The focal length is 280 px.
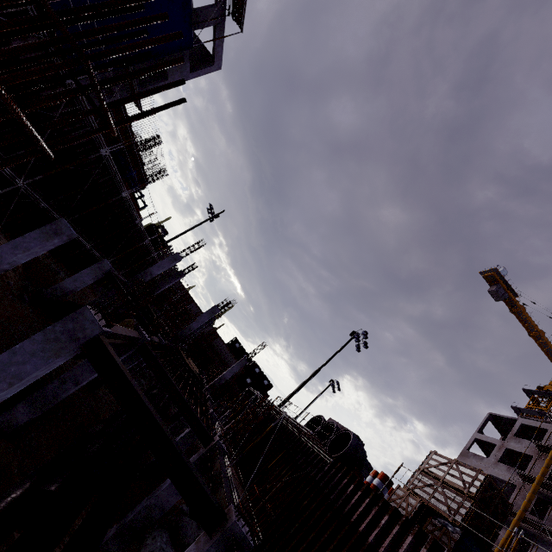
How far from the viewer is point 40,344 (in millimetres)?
5094

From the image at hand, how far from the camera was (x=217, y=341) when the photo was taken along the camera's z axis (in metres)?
50.9

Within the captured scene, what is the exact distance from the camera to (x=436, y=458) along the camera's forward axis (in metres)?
10.1

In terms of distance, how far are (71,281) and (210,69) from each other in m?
19.0

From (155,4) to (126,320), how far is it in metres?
19.5

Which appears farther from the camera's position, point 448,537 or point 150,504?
point 150,504

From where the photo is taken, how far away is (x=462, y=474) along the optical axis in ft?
29.5

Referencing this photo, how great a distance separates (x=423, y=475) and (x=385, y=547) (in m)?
3.15

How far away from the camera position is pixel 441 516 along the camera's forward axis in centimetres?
839

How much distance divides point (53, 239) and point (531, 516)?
43.4 m

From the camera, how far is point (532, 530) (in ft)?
82.6

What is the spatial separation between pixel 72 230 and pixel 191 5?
14429 mm

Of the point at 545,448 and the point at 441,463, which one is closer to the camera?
the point at 441,463

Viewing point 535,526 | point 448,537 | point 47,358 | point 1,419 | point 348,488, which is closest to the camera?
point 47,358

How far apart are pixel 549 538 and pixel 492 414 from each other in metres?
16.2

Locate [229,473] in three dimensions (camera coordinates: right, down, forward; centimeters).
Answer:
(-232, 990, 1386)

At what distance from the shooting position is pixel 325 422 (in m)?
17.0

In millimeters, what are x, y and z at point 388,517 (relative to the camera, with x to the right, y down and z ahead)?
(3387, 7254, 8305)

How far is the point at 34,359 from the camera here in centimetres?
502

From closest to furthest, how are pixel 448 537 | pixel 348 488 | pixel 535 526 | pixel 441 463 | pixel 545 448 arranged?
pixel 448 537, pixel 441 463, pixel 348 488, pixel 535 526, pixel 545 448

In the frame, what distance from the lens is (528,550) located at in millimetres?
26797

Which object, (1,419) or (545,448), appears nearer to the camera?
(1,419)

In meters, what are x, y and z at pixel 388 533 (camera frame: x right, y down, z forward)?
(3.28, 7.49, 8.03)
